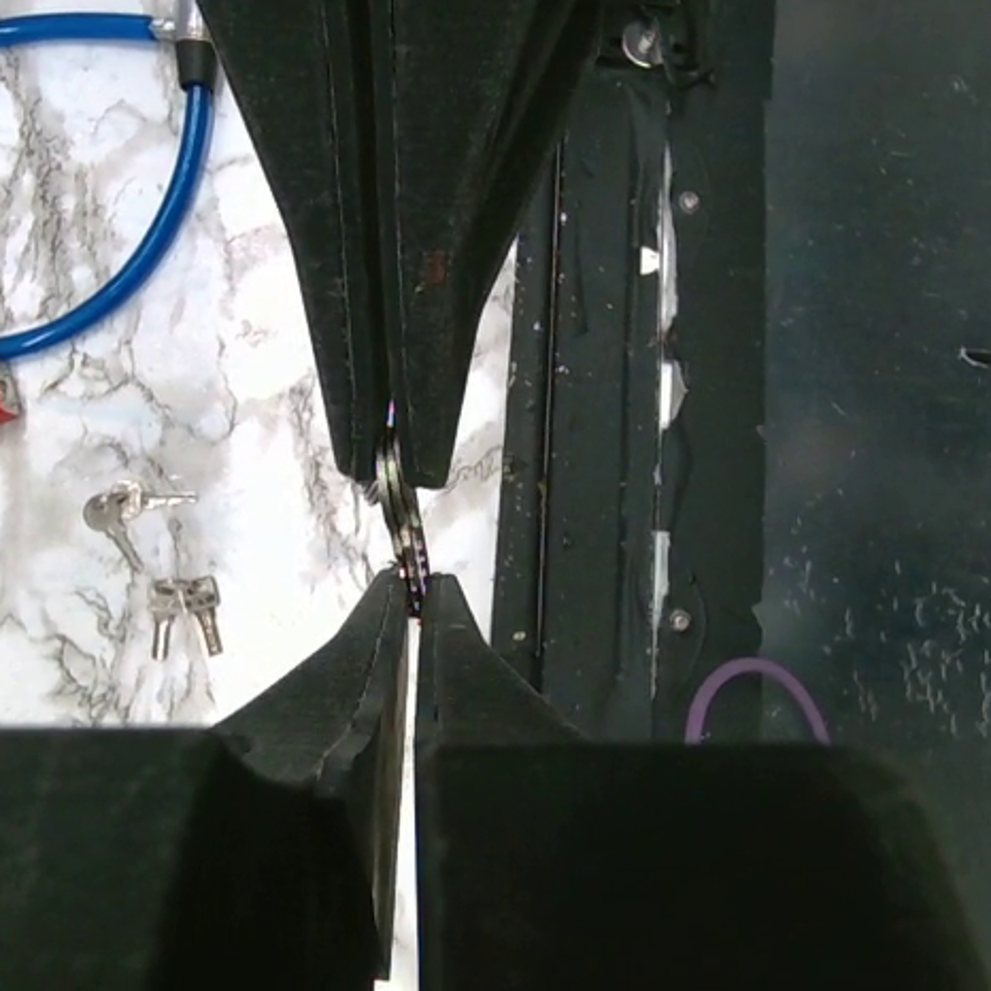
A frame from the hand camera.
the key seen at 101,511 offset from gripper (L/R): left: 7.1 inches
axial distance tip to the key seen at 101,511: 7.5 inches
